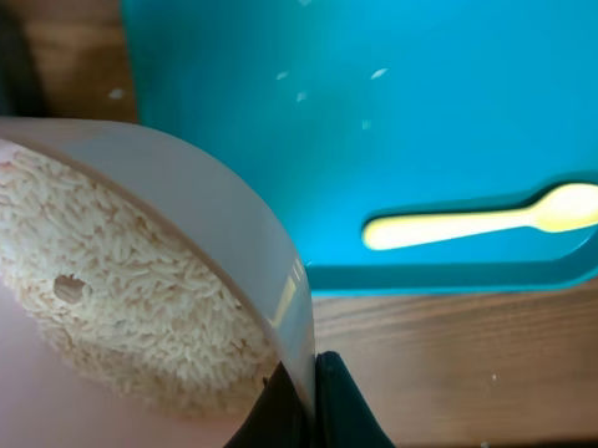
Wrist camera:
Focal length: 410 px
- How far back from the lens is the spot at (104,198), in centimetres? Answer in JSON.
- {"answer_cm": 11.3}
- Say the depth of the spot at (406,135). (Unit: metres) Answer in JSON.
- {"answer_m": 0.230}
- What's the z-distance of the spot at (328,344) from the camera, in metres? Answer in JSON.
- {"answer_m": 0.311}
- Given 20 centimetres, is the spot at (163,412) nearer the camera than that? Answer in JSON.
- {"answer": true}
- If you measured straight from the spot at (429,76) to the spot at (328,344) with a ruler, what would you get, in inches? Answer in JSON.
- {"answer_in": 8.0}
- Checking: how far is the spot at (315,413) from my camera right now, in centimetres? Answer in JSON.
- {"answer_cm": 7.3}
